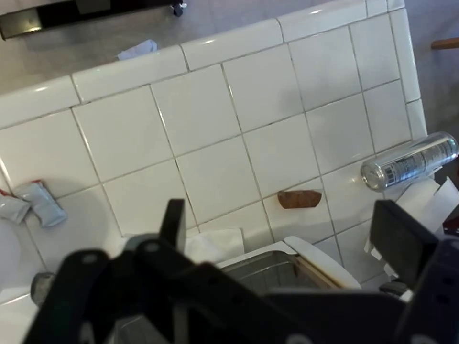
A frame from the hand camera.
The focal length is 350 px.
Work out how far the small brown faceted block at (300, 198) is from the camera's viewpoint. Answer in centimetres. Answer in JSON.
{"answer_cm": 56.4}
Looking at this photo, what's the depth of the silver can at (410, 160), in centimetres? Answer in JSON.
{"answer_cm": 56.6}
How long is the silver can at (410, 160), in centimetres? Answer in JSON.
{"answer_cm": 16.2}
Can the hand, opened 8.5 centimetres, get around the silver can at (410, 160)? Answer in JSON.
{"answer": true}
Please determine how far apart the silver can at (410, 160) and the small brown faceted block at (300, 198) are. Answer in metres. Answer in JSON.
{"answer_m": 0.189}
